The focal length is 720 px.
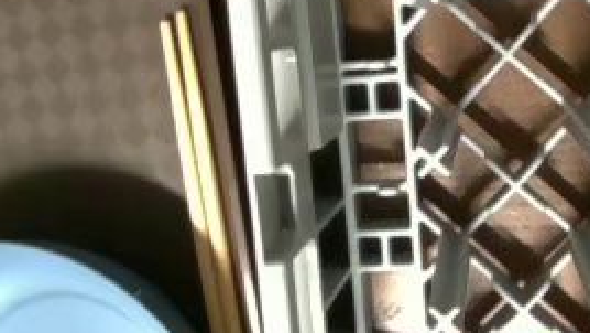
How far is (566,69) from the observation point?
11.36 inches

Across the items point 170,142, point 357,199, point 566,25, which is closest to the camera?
point 566,25

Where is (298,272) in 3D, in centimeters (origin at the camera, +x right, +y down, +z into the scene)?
(0.2, 3.5, 24.7)

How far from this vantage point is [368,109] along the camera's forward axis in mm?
306

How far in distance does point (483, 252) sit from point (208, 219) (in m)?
0.127

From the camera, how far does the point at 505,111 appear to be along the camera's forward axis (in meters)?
0.299

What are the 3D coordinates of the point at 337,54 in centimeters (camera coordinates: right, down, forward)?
(1.9, -4.7, 29.8)

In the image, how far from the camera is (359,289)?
32.0 cm

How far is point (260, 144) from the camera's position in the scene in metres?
0.229

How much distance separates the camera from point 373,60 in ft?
0.977

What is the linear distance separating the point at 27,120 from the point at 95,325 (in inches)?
4.25

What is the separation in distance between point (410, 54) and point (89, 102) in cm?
15.7

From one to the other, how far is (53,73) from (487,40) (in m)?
0.207

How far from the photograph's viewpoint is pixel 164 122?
342 mm

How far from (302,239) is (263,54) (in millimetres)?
67

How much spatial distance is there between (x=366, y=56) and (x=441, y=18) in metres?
0.036

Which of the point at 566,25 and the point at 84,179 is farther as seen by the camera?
the point at 84,179

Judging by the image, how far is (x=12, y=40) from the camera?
1.164 ft

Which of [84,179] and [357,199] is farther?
[84,179]

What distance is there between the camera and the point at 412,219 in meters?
0.306

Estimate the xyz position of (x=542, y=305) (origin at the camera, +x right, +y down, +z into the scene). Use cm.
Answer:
(10.9, 6.0, 31.0)

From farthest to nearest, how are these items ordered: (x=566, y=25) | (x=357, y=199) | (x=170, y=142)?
1. (x=170, y=142)
2. (x=357, y=199)
3. (x=566, y=25)
